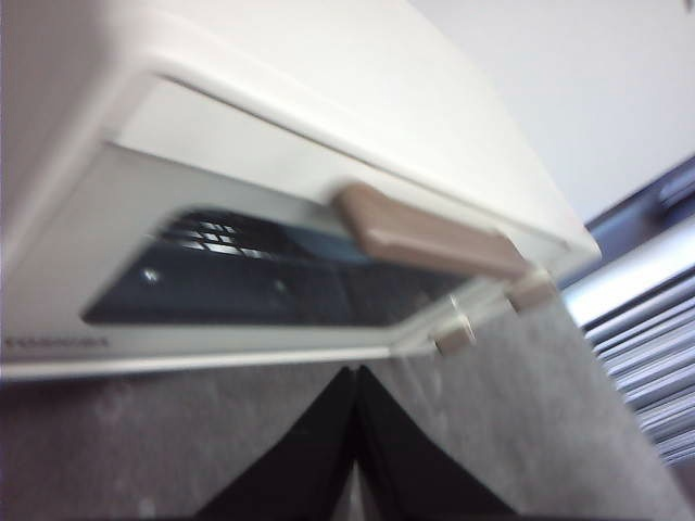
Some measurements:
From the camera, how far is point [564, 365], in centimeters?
approximately 81.4 cm
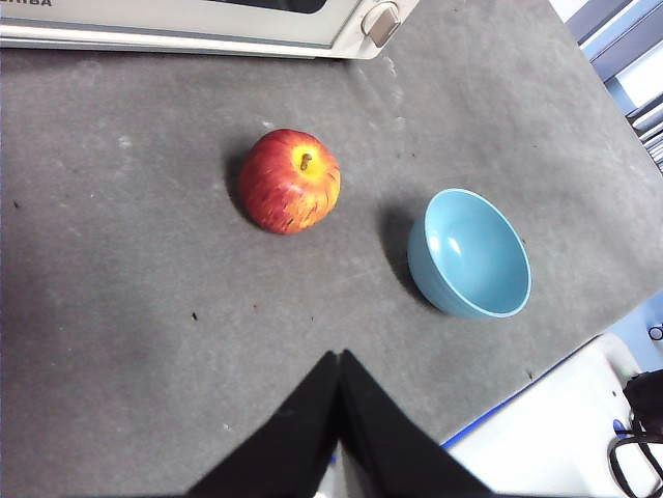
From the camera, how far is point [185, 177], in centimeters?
approximately 35.7 cm
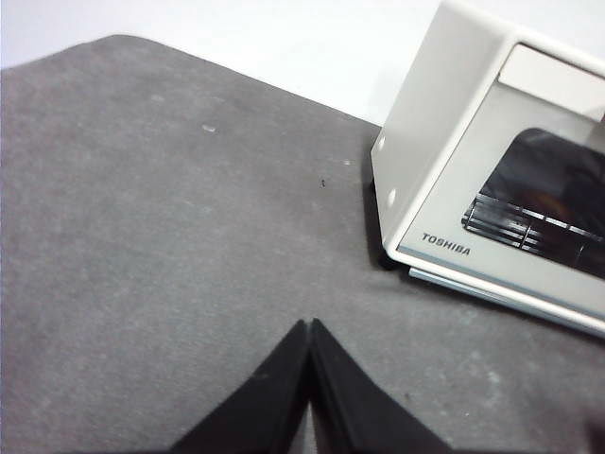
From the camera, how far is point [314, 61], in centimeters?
approximately 67.7 cm
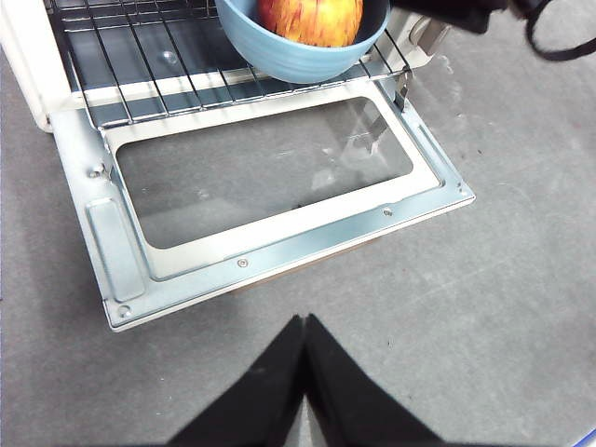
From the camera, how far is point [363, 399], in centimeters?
approximately 7.5 cm
